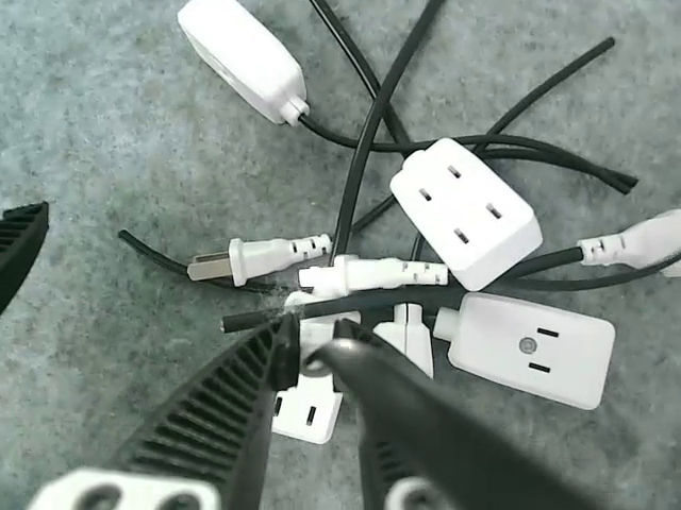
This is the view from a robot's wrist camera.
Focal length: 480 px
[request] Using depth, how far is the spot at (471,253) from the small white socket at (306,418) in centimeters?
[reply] 8.3 centimeters
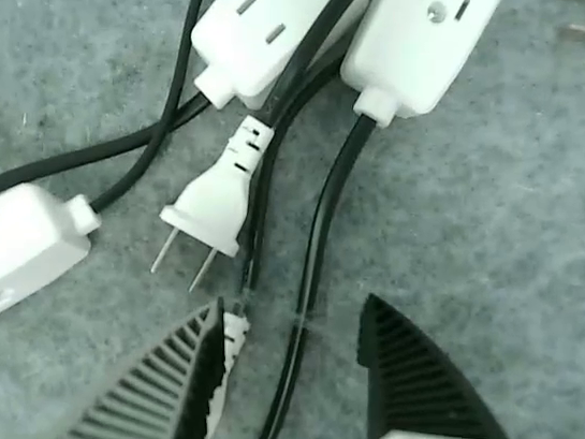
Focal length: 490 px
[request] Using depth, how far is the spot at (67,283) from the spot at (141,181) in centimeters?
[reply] 3.3 centimeters
